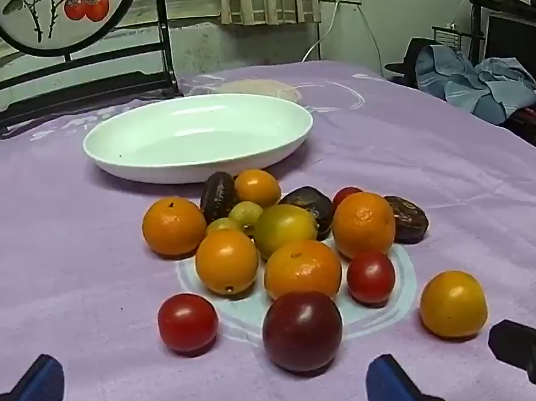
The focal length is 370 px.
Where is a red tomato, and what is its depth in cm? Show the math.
Position in the image: (188, 318)
Endpoints: (187, 293), (187, 353)
Apparent size = 353 - 293 = 60 px
True size ~ 3.0 cm
Depth = focal length * true size / apparent size = 370 * 3.0 / 60 = 18.5 cm
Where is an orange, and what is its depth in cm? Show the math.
Position in the image: (302, 266)
Endpoints: (264, 270), (342, 268)
Apparent size = sqrt((342 - 264)**2 + (270 - 268)**2) = 78 px
True size ~ 4.2 cm
Depth = focal length * true size / apparent size = 370 * 4.2 / 78 = 19.9 cm
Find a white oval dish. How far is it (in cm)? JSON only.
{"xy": [177, 140], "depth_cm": 43.3}
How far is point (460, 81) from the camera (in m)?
0.949
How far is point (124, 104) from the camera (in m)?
0.600
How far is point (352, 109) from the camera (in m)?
0.483
